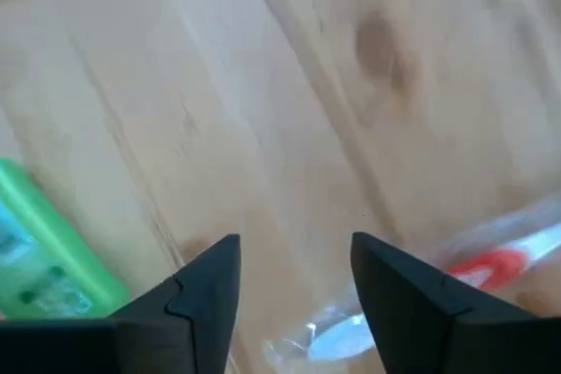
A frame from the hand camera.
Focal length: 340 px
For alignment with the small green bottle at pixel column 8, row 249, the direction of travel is left.
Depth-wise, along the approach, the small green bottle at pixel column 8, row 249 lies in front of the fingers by 0.008 meters.
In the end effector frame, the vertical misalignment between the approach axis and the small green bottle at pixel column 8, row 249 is 0.008 meters down.
